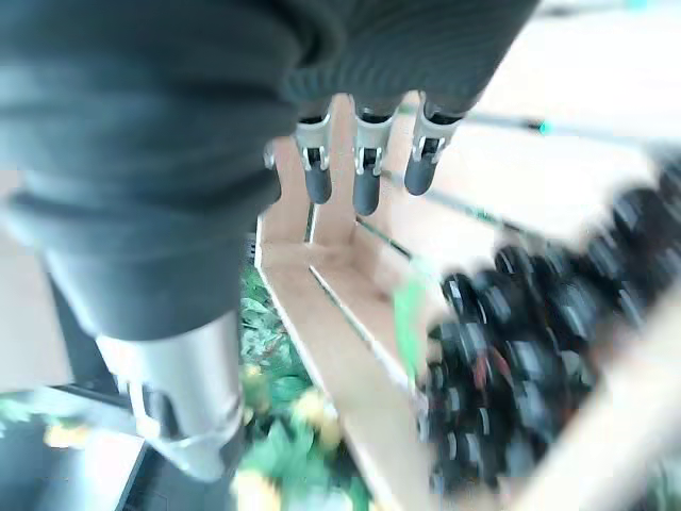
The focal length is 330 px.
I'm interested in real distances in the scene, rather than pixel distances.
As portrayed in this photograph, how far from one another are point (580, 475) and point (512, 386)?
0.117 feet

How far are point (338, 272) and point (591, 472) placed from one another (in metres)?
0.329

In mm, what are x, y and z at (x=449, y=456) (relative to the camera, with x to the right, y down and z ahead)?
(60, 88, 162)

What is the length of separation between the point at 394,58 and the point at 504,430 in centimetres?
14.8

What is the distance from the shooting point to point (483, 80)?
78 millimetres

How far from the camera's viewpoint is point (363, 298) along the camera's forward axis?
14.93 inches

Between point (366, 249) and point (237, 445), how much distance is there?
34.5 centimetres

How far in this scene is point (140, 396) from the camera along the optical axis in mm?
65

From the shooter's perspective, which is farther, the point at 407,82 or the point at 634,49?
the point at 634,49

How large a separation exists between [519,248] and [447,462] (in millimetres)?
111

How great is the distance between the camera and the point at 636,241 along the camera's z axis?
0.124 meters

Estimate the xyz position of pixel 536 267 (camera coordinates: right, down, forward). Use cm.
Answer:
(9.8, -0.2, 15.5)

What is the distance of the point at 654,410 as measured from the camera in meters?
0.102

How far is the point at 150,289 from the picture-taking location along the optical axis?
52 millimetres

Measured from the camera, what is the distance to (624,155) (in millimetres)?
171

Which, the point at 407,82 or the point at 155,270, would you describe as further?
the point at 407,82

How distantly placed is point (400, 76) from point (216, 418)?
8.3 centimetres

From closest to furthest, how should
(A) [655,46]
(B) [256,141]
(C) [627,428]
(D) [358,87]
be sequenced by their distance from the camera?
(B) [256,141], (D) [358,87], (C) [627,428], (A) [655,46]

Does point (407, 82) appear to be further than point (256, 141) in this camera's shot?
Yes

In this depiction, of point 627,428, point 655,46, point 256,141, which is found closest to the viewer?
point 256,141

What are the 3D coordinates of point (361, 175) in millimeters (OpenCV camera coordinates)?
(17, -45, 156)

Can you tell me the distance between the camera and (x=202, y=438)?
0.076m

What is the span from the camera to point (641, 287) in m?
0.118
